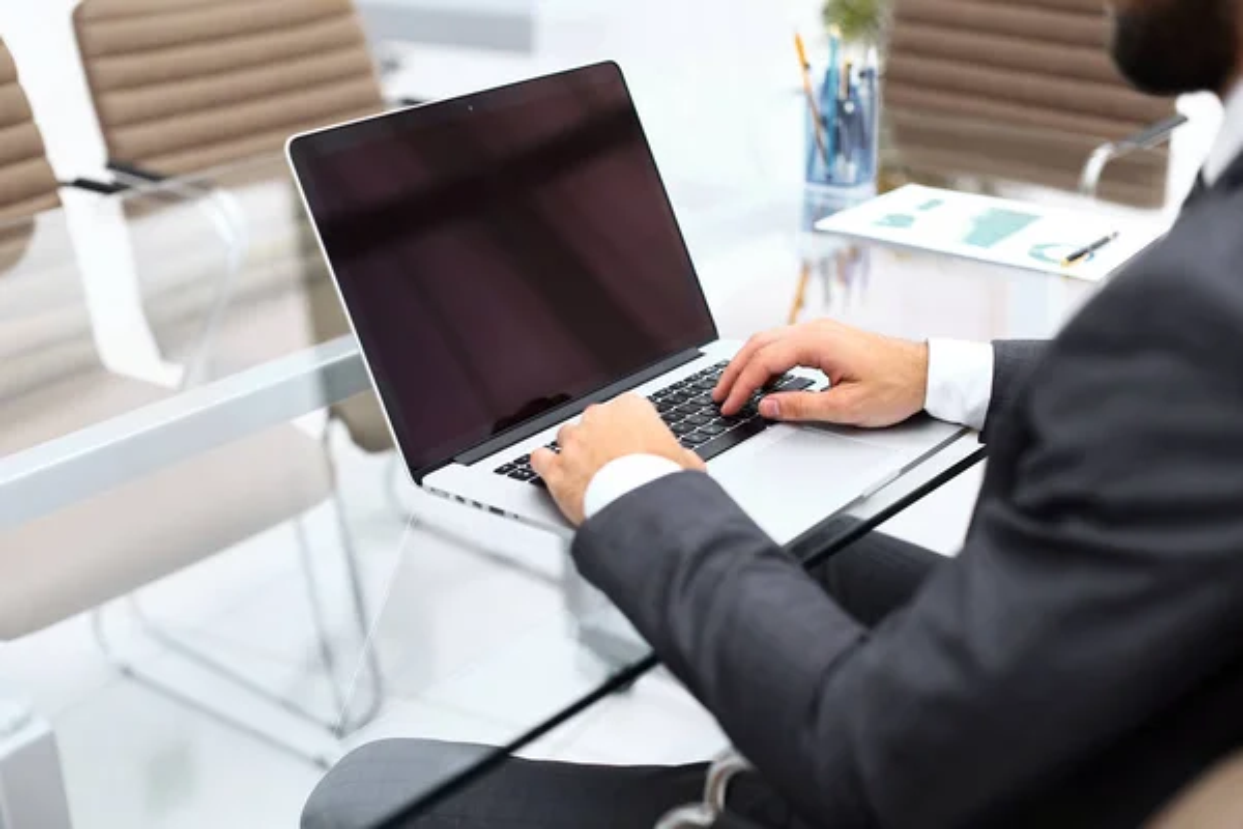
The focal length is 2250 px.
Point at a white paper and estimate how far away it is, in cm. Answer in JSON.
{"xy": [995, 231], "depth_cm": 187.1}
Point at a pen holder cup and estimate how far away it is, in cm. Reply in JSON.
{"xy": [846, 137], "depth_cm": 198.2}
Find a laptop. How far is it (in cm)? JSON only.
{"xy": [550, 299], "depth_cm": 156.0}
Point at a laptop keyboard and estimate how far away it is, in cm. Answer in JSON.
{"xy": [690, 417], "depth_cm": 151.5}
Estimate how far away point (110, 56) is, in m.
2.31
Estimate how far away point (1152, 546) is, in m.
1.10
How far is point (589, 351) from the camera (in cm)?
156.5
